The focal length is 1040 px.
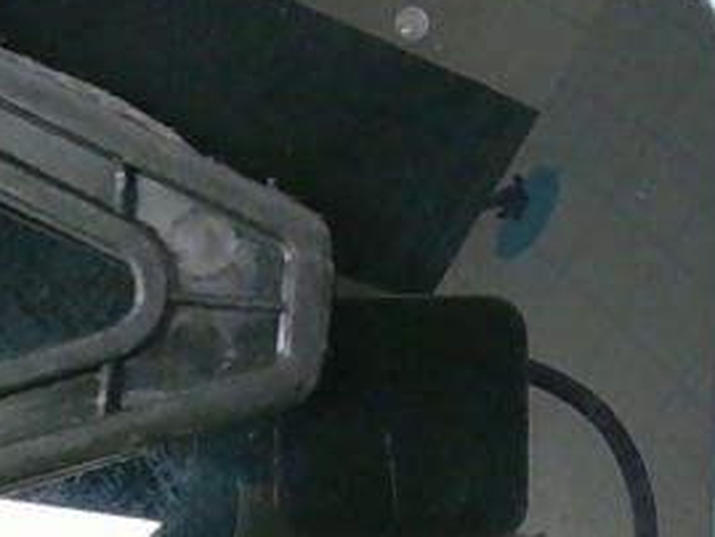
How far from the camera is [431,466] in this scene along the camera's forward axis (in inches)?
3.45

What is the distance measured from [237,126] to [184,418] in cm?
2.7

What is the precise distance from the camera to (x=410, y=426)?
0.289ft

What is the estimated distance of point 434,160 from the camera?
9.1cm

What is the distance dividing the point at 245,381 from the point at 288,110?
0.99 inches

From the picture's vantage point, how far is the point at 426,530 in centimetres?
8.7

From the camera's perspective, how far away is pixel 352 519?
0.285ft

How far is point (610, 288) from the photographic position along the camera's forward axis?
0.294 feet

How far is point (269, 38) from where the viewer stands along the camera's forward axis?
0.092 meters

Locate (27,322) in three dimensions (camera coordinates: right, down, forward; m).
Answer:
(-0.028, 0.005, 0.088)

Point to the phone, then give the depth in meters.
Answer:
[487, 152], 0.091 meters

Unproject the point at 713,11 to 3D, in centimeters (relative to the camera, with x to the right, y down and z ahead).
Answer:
(3.0, -2.1, 9.2)

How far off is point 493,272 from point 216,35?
31 millimetres

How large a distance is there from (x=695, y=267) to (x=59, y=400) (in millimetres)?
53

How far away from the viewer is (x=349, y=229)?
0.091 meters
